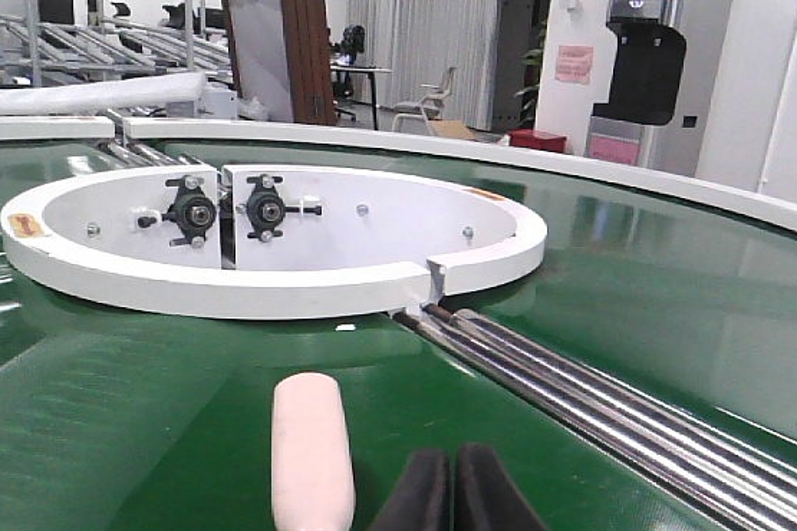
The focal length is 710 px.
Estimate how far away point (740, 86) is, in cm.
338.5
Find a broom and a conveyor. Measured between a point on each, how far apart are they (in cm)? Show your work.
Broom: pixel (312, 465), depth ≈ 34.3 cm
Conveyor: pixel (375, 297), depth ≈ 66.7 cm
Difference in the image plane ≈ 9.2 cm
Depth difference = 66.7 - 34.3 = 32.4 cm
Straight-line distance = √(difference in the image plane² + depth difference²) = √(9.2² + 32.4²) = 33.7 cm
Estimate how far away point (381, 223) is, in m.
1.167
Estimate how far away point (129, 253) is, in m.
0.982
